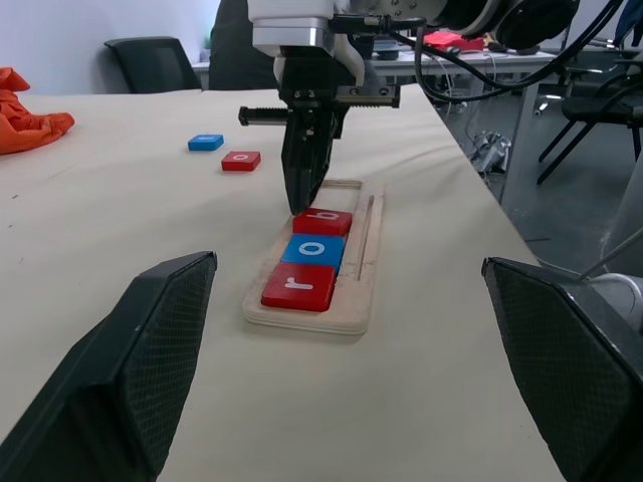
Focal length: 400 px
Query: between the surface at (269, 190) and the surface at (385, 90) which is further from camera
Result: surface at (269, 190)
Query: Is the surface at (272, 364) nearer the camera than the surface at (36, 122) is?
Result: yes
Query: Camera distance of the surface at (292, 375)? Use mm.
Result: 161
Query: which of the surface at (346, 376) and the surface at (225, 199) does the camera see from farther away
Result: surface at (225, 199)
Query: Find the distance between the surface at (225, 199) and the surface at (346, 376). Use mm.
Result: 204
